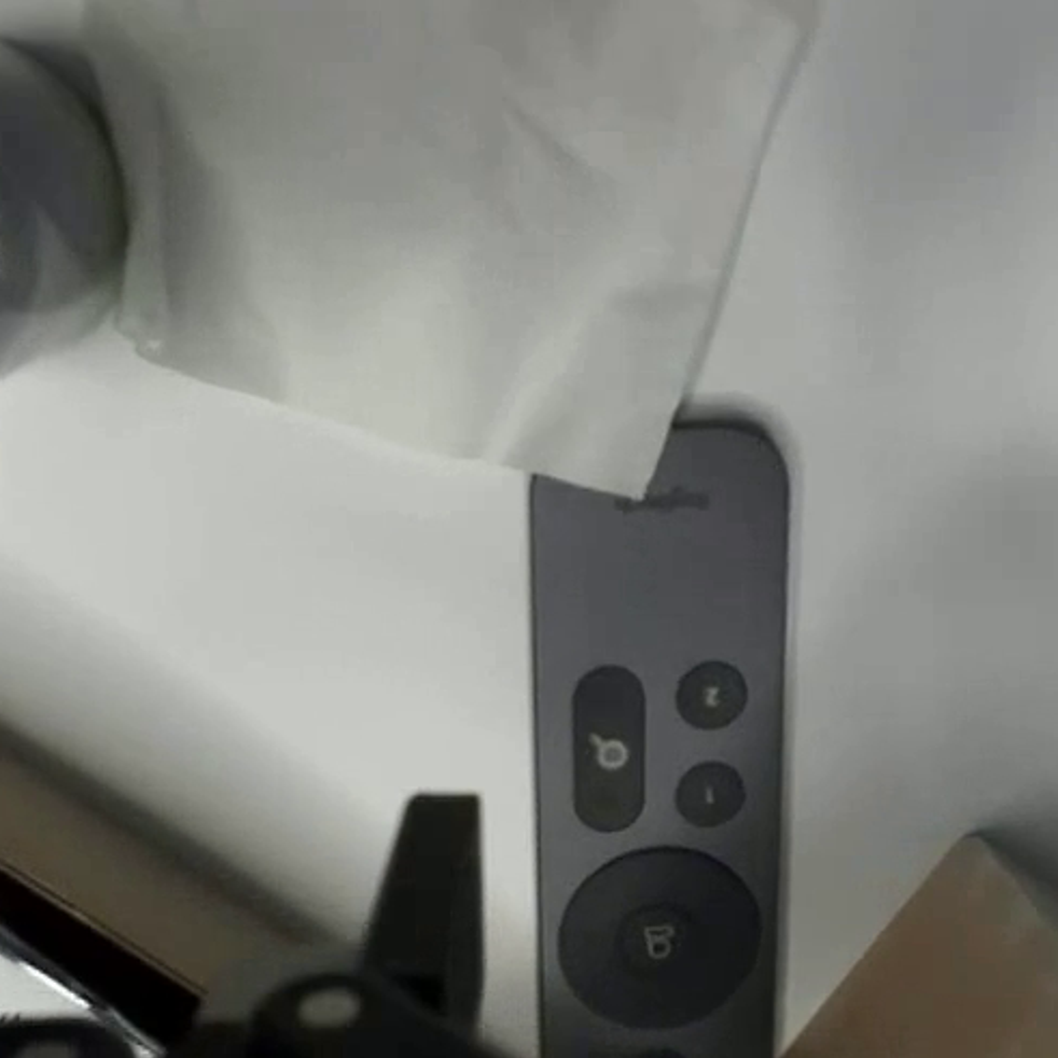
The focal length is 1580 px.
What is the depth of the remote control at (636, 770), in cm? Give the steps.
Actual size ≈ 4.6 cm
Edges: (535, 770), (785, 770)
Size in the image = 785 - 535 = 250 px
Distance = focal length × actual size / size in the image = 1580 × 4.6 / 250 = 29.1 cm
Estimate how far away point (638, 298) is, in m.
0.267
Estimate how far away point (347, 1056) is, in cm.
11.0
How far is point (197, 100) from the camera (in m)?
0.250
